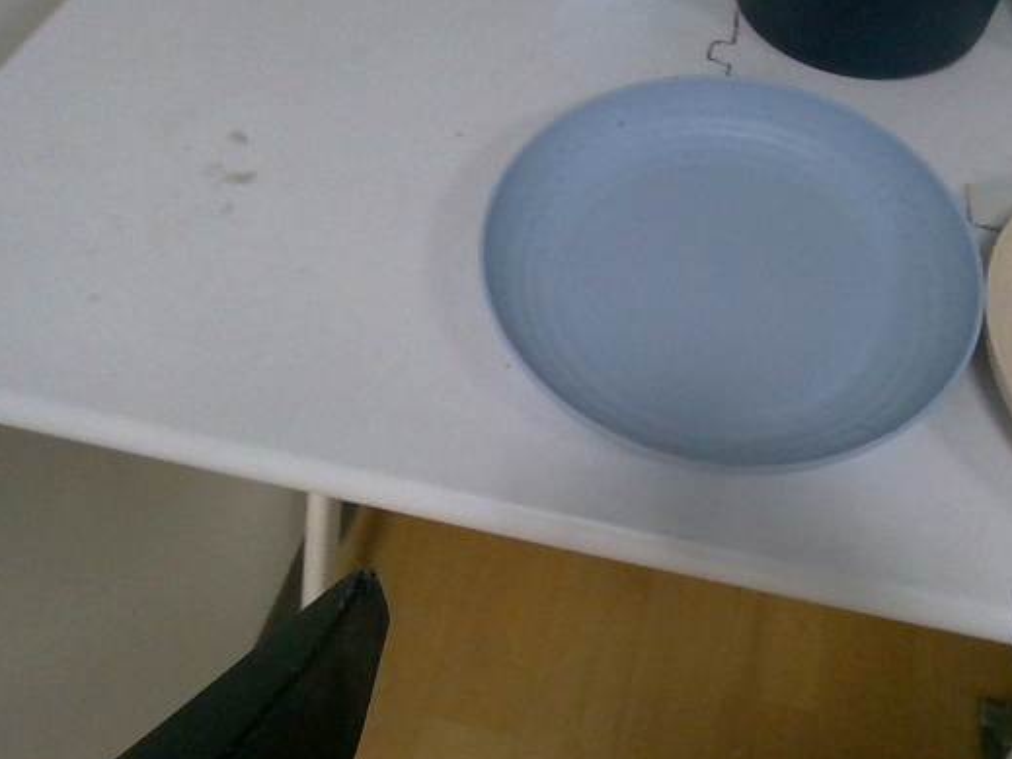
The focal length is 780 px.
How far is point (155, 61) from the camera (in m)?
0.44
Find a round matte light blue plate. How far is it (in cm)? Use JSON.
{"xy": [730, 270], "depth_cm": 37.4}
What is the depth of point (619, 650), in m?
0.97
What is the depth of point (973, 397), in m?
0.34
